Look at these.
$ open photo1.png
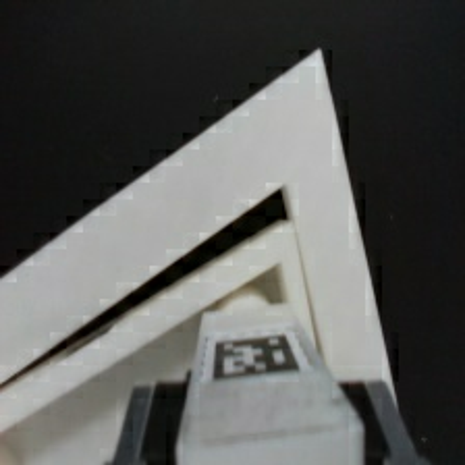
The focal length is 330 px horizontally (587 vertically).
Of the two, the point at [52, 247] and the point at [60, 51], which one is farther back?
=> The point at [60, 51].
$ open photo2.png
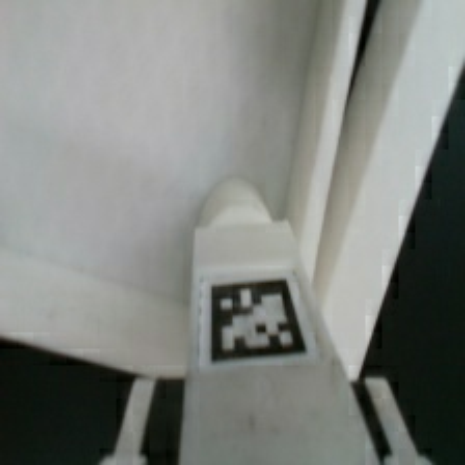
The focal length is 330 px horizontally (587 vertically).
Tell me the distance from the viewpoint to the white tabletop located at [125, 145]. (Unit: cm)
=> Approximately 12.8 centimeters.
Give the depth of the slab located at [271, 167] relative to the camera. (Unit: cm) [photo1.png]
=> Approximately 11.4 centimeters.
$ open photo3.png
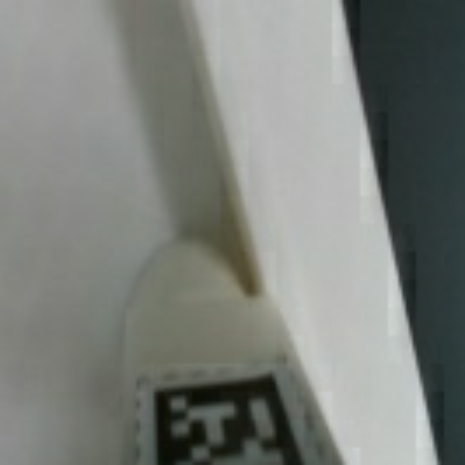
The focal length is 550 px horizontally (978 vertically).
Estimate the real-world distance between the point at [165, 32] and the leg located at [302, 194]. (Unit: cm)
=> Approximately 4.1 centimeters.
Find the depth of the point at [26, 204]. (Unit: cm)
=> Approximately 13.1 centimeters.
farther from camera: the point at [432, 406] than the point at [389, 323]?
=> Yes.
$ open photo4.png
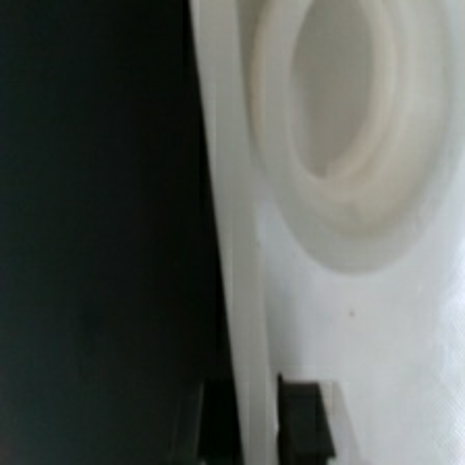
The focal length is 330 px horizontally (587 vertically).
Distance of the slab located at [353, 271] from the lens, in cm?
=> Approximately 10.3 centimeters.
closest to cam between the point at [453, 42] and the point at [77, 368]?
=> The point at [453, 42].
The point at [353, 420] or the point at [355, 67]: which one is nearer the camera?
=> The point at [355, 67].
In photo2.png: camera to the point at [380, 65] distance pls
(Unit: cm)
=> Approximately 11.4 centimeters.
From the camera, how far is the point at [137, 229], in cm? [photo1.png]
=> Approximately 11.7 centimeters.
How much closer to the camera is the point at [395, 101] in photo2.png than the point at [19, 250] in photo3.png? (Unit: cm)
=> 2.5 centimeters.
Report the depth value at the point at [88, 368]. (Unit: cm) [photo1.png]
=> Approximately 11.8 centimeters.
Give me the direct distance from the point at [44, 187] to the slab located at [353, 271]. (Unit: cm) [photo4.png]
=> Approximately 9.5 centimeters.
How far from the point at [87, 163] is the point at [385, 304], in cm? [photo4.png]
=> Approximately 8.9 centimeters.
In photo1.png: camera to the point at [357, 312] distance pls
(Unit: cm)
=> Approximately 11.6 centimeters.
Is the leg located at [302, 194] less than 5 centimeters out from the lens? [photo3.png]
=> No.
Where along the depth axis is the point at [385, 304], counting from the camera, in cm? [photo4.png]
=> Approximately 9.2 centimeters.
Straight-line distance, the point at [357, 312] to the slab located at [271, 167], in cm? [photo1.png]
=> Approximately 4.2 centimeters.
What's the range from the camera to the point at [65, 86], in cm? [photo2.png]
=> Approximately 12.2 centimeters.
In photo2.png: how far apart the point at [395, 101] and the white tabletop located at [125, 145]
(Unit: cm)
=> Approximately 9.7 centimeters.
